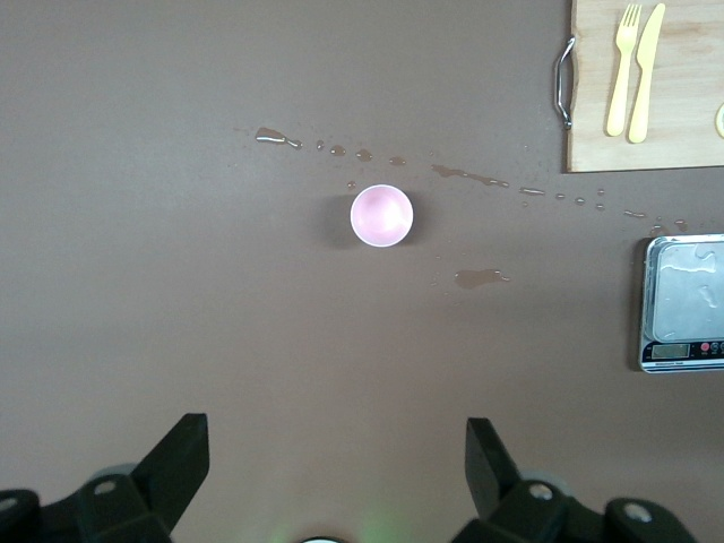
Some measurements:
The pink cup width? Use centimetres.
Best guess: 8.0 cm.

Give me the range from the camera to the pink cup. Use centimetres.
Depth: 60.8 cm.

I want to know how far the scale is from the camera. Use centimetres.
Roughly 61.1 cm.

